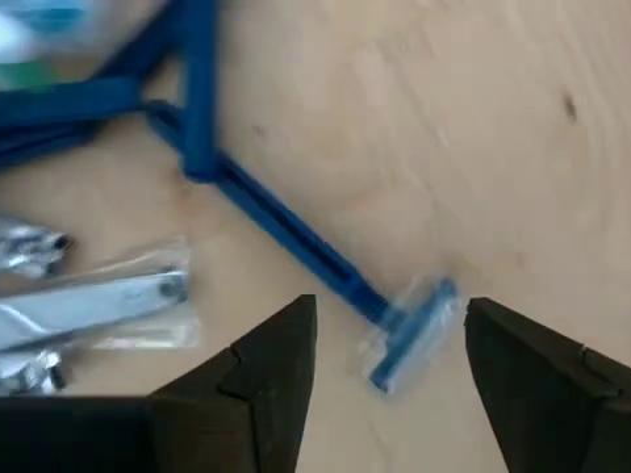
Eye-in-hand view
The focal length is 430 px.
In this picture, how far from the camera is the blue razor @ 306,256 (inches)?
That's 5.6 in.

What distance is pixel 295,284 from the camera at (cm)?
14.8 cm from the camera.

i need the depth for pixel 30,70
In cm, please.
That's 12.6 cm.

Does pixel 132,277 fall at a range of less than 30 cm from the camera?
Yes

